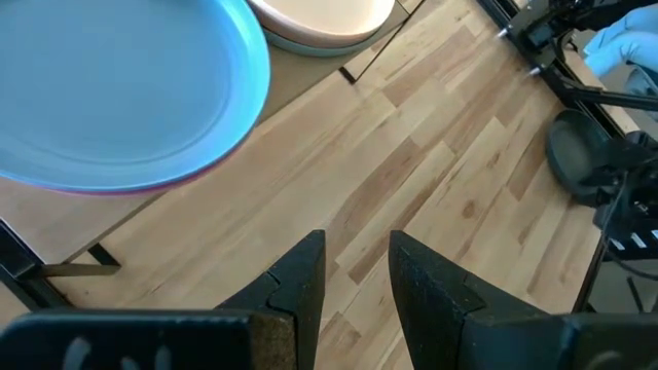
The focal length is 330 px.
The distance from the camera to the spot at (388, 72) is 544 millimetres.
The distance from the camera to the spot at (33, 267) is 171 millimetres.
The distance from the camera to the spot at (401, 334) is 428 millimetres.
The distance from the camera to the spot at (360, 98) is 508 millimetres.
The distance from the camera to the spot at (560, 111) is 683 millimetres.
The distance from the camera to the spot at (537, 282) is 545 millimetres.
